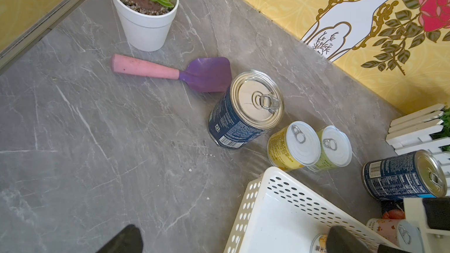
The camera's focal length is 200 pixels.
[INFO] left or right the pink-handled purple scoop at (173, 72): left
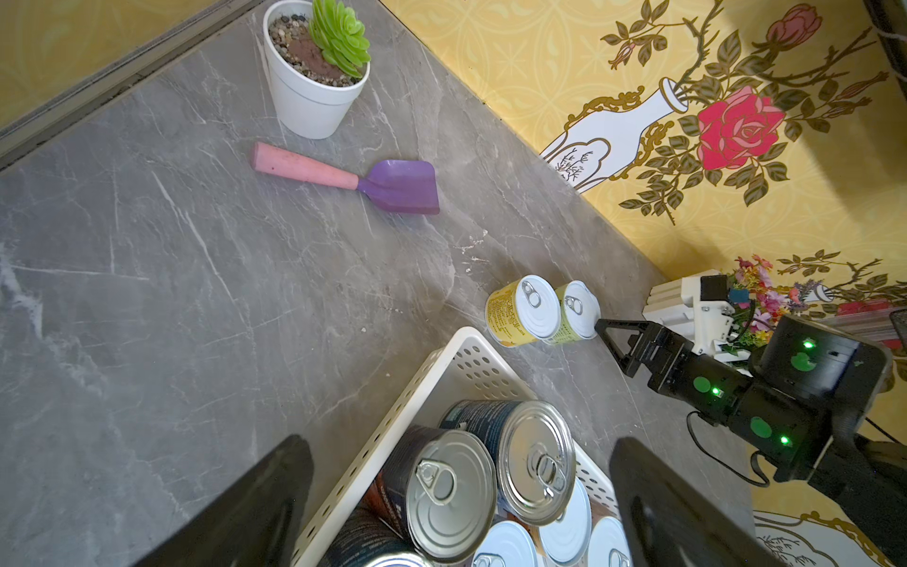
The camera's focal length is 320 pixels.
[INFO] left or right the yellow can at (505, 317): right
